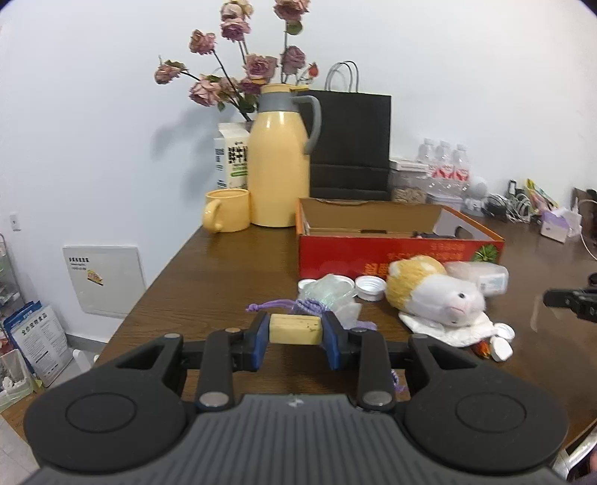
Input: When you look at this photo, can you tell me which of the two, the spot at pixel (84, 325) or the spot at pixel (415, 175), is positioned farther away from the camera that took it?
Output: spot at pixel (84, 325)
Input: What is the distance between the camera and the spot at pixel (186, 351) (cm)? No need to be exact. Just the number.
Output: 9
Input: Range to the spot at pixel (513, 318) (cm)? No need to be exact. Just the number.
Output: 28
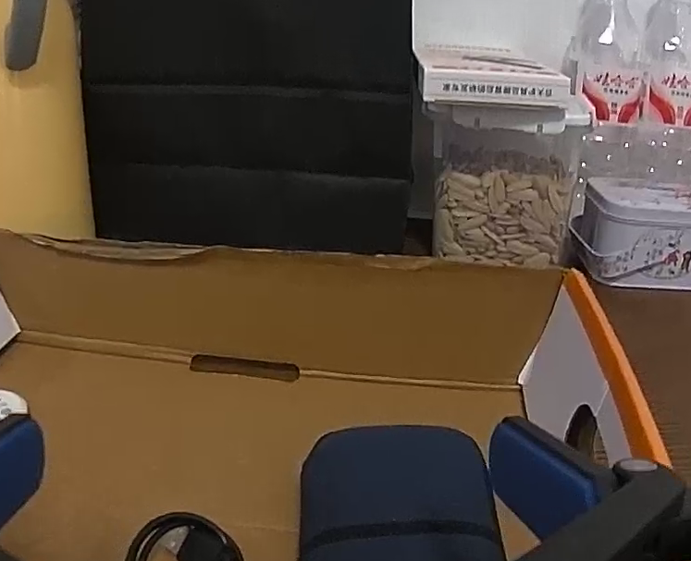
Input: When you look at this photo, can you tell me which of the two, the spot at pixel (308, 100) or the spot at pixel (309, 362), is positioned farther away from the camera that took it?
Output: spot at pixel (308, 100)
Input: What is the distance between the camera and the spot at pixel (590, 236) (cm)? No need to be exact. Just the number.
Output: 50
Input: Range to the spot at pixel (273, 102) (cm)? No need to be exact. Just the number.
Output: 48
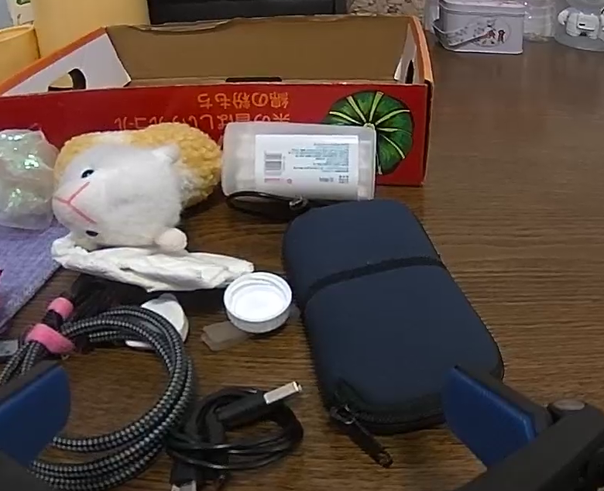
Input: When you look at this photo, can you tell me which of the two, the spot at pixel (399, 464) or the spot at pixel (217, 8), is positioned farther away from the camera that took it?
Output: spot at pixel (217, 8)
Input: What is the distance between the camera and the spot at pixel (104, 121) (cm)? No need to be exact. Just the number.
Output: 37
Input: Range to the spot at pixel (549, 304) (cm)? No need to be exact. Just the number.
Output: 27
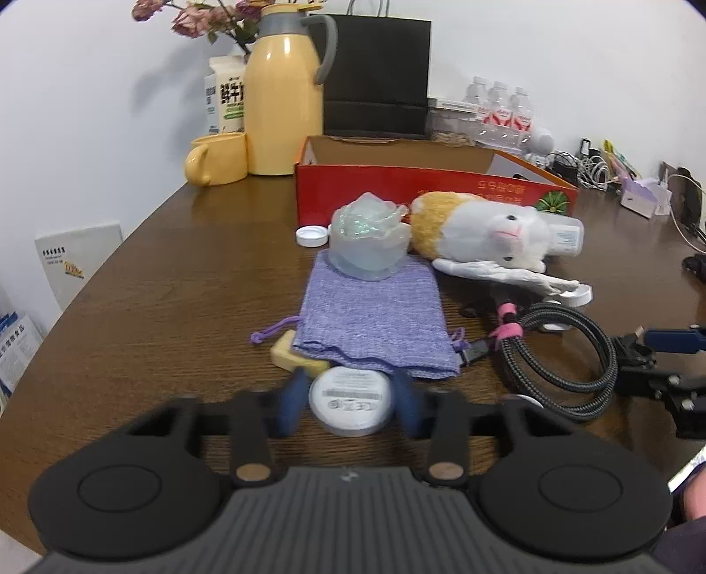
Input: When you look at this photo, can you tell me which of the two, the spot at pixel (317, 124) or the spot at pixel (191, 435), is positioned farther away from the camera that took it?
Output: spot at pixel (317, 124)
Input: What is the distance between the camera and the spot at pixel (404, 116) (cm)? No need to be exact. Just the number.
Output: 61
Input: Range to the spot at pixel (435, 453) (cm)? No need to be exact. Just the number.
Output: 7
